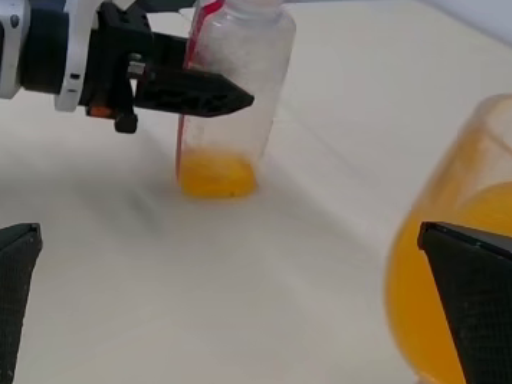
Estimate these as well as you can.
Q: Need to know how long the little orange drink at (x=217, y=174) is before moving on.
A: 2 in.
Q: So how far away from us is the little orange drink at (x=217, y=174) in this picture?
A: 16 in.
